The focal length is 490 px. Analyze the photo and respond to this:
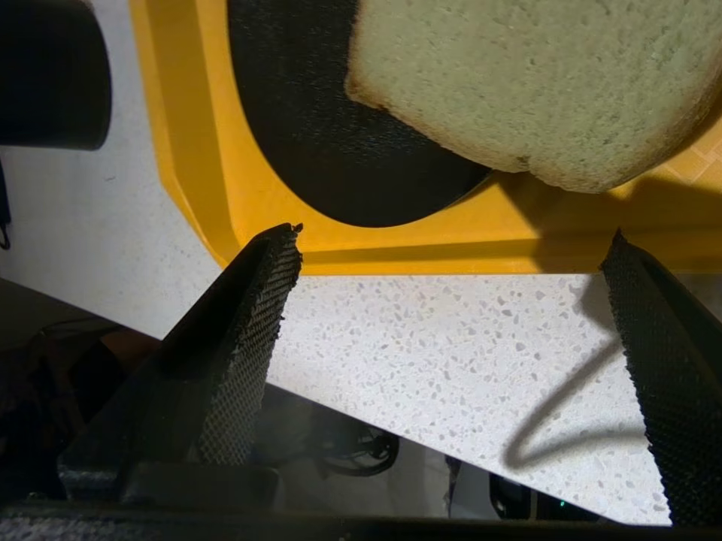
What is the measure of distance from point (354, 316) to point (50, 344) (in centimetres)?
118.0

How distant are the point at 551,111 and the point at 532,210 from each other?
58 millimetres

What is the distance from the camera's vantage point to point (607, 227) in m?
0.169

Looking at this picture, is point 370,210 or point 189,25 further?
point 189,25

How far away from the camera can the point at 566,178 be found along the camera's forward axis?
14.1 centimetres

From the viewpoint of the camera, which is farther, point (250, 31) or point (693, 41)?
point (250, 31)

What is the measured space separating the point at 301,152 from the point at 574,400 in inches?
7.08

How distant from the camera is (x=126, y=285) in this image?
540mm

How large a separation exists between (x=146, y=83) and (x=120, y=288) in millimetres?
277

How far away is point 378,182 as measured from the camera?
0.746ft

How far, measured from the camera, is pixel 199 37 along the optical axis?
0.343 m

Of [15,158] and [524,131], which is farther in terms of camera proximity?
[15,158]

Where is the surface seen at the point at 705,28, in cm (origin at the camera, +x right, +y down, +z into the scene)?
(8.2, -5.8, 10.8)

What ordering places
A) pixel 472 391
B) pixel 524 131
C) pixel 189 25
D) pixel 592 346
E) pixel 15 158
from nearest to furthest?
pixel 524 131 < pixel 592 346 < pixel 472 391 < pixel 189 25 < pixel 15 158

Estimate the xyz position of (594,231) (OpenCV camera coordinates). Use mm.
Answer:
(87, -15, 173)

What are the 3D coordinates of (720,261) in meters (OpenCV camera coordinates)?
(0.109, -0.003, 0.135)

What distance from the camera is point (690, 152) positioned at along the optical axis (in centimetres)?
14.6

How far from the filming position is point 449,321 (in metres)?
0.231

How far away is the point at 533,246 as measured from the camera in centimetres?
18.7

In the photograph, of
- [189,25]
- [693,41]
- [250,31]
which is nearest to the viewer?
[693,41]

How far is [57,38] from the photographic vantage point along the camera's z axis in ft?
1.490

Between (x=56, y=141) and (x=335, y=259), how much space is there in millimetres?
378

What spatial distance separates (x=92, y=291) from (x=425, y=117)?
57.8 cm
